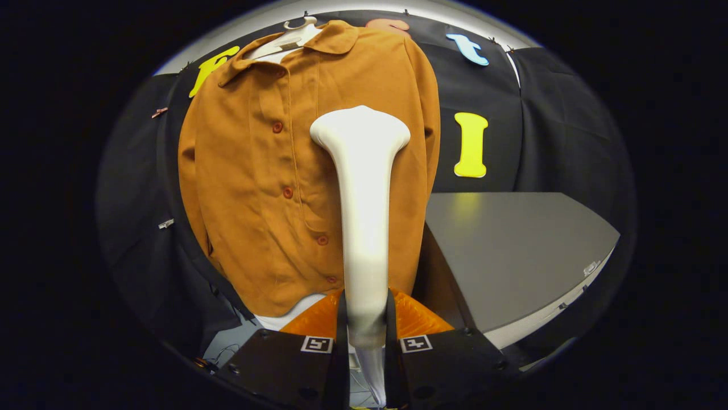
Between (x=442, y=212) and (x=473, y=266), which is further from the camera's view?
(x=442, y=212)

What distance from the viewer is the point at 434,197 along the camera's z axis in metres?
0.339

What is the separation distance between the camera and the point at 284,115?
184mm

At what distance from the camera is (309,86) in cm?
17.3

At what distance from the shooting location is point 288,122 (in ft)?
0.614

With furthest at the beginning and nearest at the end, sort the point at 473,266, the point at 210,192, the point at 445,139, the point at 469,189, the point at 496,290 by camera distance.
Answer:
the point at 469,189
the point at 445,139
the point at 210,192
the point at 473,266
the point at 496,290

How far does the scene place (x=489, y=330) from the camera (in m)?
0.086

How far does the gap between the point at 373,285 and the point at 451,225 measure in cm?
16.7

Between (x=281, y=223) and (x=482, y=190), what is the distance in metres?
0.806

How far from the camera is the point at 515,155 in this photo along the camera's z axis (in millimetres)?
645

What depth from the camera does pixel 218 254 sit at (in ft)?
0.767

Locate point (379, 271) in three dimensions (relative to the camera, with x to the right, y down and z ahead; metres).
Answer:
(0.007, 0.045, 0.120)

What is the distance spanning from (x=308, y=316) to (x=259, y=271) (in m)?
0.214

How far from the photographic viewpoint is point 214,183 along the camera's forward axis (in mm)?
205

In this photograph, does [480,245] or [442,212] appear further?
[442,212]

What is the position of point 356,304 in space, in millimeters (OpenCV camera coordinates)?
(-8, 72, 112)

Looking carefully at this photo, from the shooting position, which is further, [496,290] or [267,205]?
[267,205]

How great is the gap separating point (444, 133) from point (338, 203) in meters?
0.605

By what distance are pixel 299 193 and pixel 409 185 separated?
0.439 feet

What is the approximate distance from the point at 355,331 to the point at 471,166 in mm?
778

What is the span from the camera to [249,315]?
1.012 meters

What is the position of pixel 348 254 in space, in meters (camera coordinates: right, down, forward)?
(-0.014, 0.033, 0.124)

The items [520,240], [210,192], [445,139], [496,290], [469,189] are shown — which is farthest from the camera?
[469,189]
